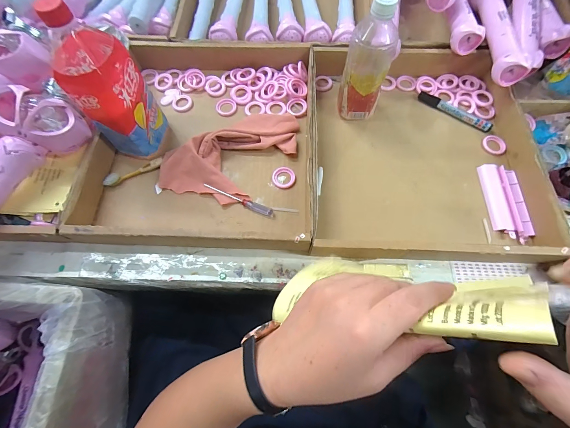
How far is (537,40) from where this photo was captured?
18.29 inches

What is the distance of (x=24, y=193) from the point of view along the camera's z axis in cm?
38.7

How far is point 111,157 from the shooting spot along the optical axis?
1.517 ft

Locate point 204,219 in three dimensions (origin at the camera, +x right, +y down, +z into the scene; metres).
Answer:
(-0.125, 0.009, 0.427)

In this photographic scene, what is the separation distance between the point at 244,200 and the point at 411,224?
10.25 inches

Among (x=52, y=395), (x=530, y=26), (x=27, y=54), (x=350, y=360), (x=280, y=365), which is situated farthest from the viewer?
(x=530, y=26)

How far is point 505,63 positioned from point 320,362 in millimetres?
525

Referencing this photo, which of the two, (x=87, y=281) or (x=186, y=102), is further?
(x=186, y=102)

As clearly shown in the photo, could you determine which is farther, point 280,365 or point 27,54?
point 27,54

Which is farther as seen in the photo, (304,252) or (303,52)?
(303,52)

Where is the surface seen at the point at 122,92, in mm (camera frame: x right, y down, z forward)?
(-215, -160, 362)

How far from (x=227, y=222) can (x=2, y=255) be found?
0.33 m

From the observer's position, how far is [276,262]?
0.41 meters

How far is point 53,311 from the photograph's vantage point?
359 millimetres

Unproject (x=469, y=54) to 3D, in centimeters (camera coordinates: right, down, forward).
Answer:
(33.3, -28.7, 49.4)

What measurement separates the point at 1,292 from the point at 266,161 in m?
0.40

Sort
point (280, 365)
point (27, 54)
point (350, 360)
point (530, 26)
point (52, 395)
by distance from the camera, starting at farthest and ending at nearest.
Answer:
point (530, 26), point (27, 54), point (52, 395), point (280, 365), point (350, 360)

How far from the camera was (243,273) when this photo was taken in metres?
0.40

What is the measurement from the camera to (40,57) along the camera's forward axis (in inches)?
16.53

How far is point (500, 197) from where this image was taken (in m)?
0.43

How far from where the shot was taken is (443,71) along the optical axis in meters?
0.52

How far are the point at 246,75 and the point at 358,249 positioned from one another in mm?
397

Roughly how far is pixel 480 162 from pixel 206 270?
48.1 cm
